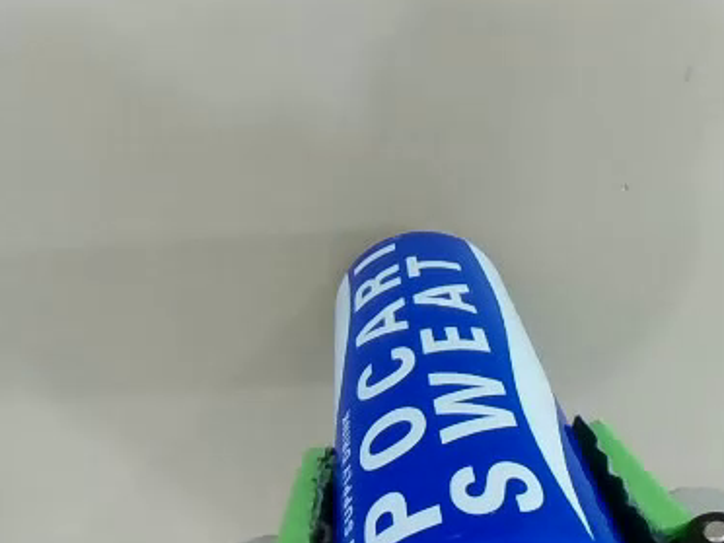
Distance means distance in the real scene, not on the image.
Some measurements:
<question>How far is the spot at pixel (4,277) to the spot at pixel (306,224)?</question>
<answer>10.1 cm</answer>
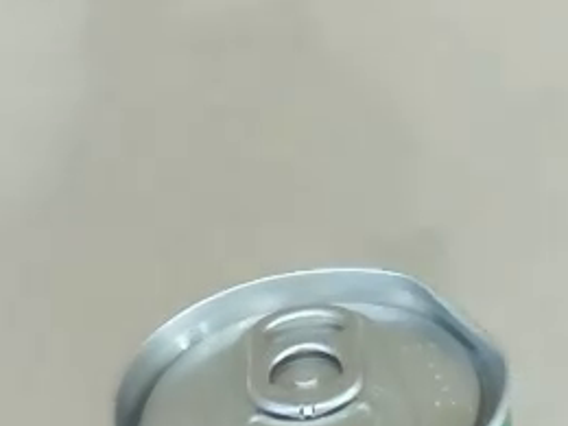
<question>How far is the spot at pixel (444,263) to the spot at pixel (322,291)?</question>
<answer>13.8 cm</answer>
